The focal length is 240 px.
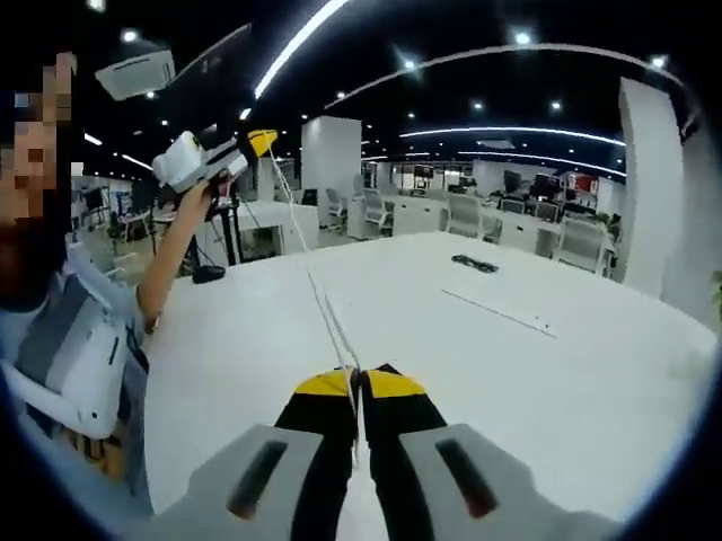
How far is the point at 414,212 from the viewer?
2925 millimetres

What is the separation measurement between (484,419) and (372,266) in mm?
508

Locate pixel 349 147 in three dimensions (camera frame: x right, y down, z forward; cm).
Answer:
(-23.1, -257.3, 462.9)

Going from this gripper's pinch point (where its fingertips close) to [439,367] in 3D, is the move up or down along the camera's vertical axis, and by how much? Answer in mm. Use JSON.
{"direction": "down", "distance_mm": 74}

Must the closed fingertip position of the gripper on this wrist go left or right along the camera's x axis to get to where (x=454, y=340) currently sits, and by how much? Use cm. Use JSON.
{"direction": "right", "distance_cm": 13.1}

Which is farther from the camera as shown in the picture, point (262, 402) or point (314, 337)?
point (314, 337)

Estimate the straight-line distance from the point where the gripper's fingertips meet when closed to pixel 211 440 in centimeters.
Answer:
20.0

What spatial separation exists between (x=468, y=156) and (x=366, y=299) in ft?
19.820

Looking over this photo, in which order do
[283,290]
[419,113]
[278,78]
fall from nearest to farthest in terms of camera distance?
[283,290] < [278,78] < [419,113]

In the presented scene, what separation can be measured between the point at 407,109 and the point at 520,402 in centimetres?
519.2

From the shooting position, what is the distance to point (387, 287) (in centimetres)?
51.9

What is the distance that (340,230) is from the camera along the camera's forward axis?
14.495 feet

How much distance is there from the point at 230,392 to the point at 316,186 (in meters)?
4.776

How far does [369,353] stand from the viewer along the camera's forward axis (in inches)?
12.28

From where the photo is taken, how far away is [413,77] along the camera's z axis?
2722 millimetres

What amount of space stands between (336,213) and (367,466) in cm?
447.2

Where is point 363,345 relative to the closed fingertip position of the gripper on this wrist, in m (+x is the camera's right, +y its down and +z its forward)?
(-0.006, 0.056, 0.202)

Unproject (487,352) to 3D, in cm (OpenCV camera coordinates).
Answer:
(18.6, 12.3, 29.5)

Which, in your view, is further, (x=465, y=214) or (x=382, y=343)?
(x=465, y=214)

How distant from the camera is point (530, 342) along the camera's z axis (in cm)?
30.2

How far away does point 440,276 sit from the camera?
580 mm

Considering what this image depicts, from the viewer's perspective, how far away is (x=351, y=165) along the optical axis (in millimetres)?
4720

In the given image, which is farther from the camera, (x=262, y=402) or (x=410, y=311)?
(x=410, y=311)

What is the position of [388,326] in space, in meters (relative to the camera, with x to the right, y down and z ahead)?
(0.046, 0.095, 0.376)

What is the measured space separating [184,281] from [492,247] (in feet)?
3.662

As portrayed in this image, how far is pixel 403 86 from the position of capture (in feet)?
10.130

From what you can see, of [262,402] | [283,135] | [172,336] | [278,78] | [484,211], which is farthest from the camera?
[283,135]
